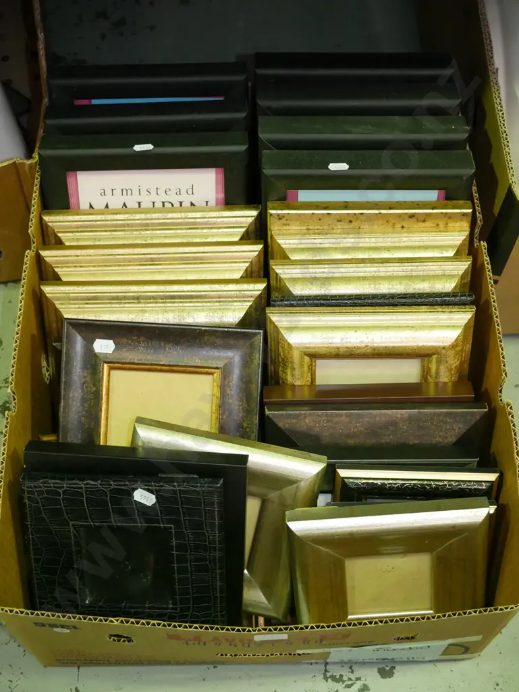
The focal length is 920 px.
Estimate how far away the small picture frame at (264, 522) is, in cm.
79.4
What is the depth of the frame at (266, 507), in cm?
79.4
